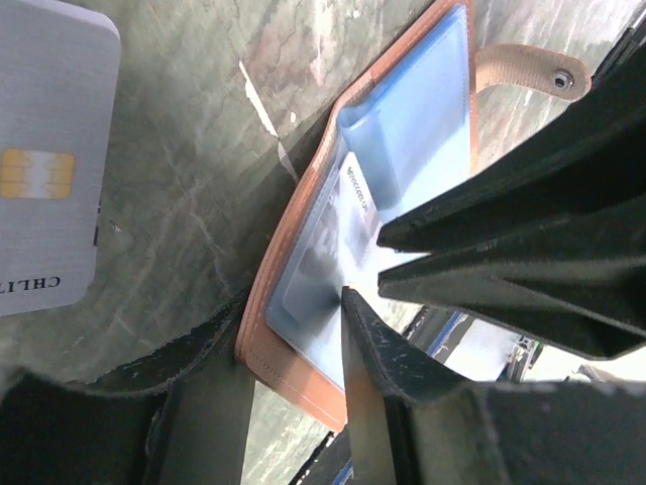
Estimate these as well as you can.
* **direct distance pixel [519, 263]–pixel [2, 41] (inches):** 4.7
* **pixel [56, 321] range from camera (inches):** 4.0
* **line length pixel [56, 321] to pixel [235, 453] (inches):** 2.2
* **farther item, pixel [519, 263] vs pixel [182, 367]:** pixel [519, 263]
